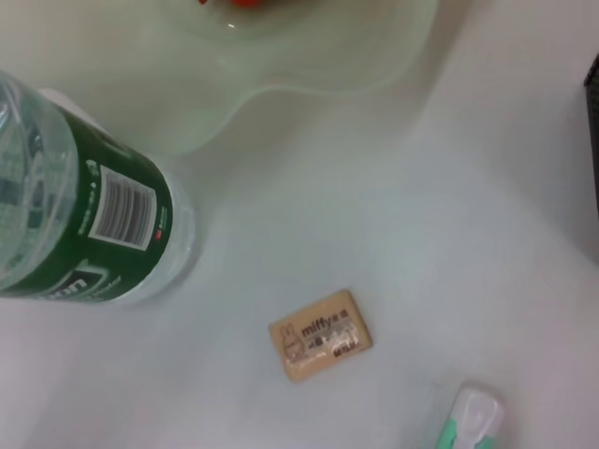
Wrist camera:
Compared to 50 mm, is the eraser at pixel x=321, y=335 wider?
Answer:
no
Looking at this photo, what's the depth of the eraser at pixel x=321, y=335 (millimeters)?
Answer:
about 197 mm
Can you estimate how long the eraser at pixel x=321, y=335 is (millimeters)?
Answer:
about 32 mm
